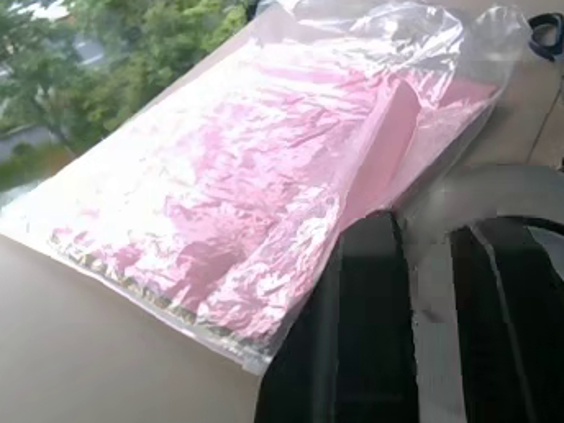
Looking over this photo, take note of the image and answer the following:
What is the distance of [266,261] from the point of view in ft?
1.254

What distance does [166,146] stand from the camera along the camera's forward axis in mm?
524

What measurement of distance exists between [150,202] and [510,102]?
0.877ft

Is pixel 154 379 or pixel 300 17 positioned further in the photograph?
pixel 300 17

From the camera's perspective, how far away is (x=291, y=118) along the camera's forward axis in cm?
49.4

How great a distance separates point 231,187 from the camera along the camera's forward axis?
452 mm

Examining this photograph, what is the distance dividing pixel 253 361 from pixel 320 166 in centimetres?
15.5

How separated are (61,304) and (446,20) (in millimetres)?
341

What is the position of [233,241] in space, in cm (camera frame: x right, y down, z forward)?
(-2.8, 1.8, 40.6)

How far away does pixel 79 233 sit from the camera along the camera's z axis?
471 mm

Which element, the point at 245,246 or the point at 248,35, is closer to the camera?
the point at 245,246

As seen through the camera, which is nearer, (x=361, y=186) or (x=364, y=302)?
(x=364, y=302)

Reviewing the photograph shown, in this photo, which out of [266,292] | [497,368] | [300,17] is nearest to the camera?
[497,368]

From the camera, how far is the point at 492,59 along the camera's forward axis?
465 millimetres

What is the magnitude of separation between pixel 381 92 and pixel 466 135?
8.2cm

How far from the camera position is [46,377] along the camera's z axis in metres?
0.396

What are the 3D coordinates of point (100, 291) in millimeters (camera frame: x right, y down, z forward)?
(-117, 52, 448)

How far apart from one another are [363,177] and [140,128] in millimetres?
231

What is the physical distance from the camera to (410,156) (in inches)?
16.54

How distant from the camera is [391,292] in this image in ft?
0.243

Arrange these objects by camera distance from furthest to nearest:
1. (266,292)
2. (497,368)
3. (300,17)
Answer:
(300,17) → (266,292) → (497,368)

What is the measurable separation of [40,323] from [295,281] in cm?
18.2

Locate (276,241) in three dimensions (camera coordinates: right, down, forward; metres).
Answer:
(-0.002, 0.018, 0.392)
